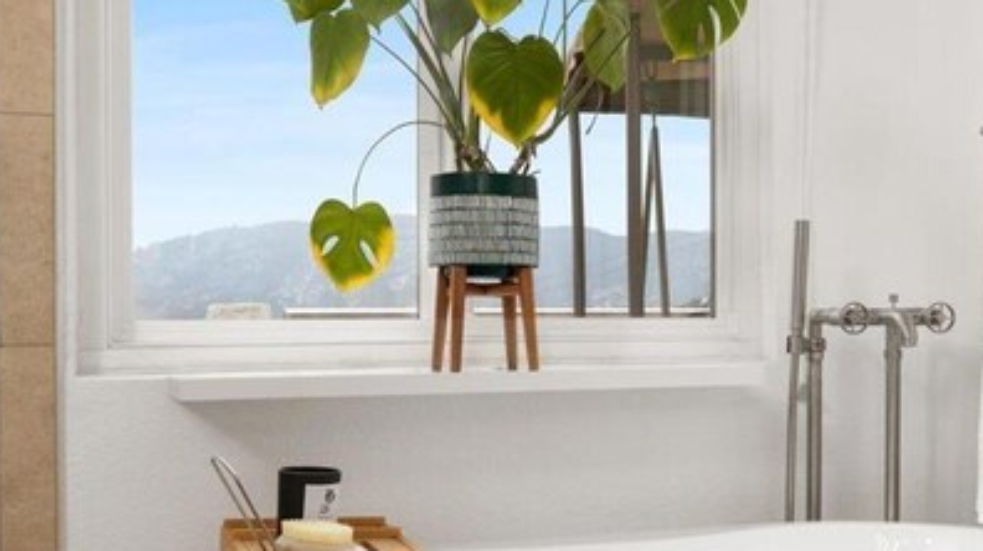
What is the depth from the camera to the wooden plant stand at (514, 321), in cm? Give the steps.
Edges: (433, 319), (537, 319)
True size parallel to the image plane ≈ 17.4 cm
Size in pixels = 537 - 433 = 104 px
Focal length ≈ 1380 px
Depth = focal length * true size / size in pixels = 1380 * 17.4 / 104 = 230.9 cm
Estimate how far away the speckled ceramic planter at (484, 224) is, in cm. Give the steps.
Edges: (427, 226), (539, 226)
True size parallel to the image plane ≈ 18.3 cm
Size in pixels = 539 - 427 = 112 px
Depth = focal length * true size / size in pixels = 1380 * 18.3 / 112 = 225.5 cm
